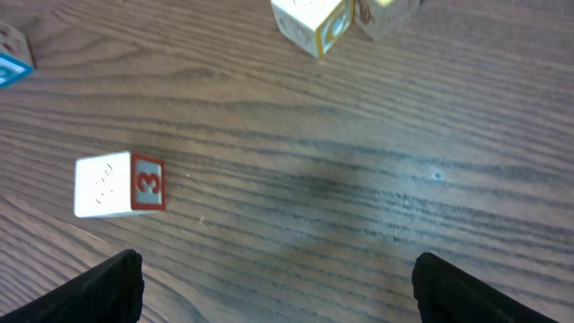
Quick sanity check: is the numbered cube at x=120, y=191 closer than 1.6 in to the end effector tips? Nope.
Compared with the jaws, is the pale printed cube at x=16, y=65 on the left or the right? left
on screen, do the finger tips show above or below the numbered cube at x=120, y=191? Below.
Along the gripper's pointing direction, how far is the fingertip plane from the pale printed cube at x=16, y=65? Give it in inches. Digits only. 5.0
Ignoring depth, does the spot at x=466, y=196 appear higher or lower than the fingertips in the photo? Higher.
